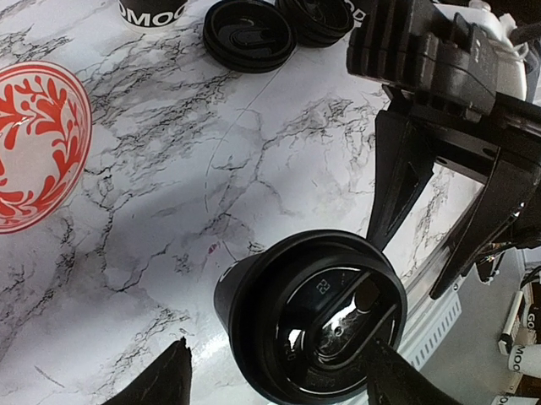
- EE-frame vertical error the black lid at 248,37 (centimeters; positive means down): -13.7
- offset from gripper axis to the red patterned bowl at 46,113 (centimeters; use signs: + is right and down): -17.3, -8.6
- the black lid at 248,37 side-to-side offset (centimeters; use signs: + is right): -2.8
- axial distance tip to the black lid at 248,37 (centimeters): 22.8
